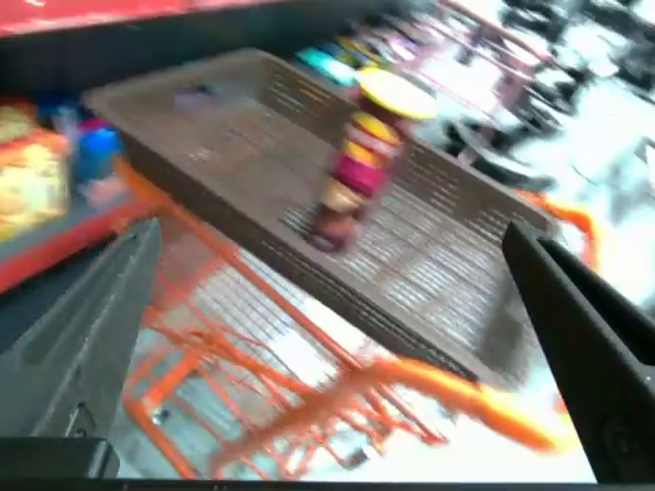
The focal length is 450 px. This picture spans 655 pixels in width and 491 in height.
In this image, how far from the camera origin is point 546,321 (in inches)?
4.20

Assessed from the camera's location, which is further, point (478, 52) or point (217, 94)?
point (478, 52)

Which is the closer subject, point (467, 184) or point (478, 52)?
point (467, 184)

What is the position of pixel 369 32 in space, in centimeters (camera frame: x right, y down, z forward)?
(15.4, -81.9, 172.5)

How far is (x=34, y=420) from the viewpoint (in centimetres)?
6.4

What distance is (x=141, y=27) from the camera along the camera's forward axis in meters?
0.901

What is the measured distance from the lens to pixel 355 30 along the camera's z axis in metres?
1.691

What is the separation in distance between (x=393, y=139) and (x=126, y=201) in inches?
23.32

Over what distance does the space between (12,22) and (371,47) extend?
1351mm

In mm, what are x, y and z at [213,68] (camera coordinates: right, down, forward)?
(-168, -259, 646)

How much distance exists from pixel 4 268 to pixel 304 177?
1.626 ft

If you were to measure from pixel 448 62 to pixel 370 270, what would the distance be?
55.19 inches

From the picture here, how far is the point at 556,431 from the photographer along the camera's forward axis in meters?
0.363

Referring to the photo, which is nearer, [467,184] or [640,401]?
[640,401]

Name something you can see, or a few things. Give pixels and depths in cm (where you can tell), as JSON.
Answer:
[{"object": "cart", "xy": [264, 362]}, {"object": "basket", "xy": [210, 116], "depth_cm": 67.3}]

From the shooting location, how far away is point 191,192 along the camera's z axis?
0.503m

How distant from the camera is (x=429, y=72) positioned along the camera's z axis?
160.5 centimetres

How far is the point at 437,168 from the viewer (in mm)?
676
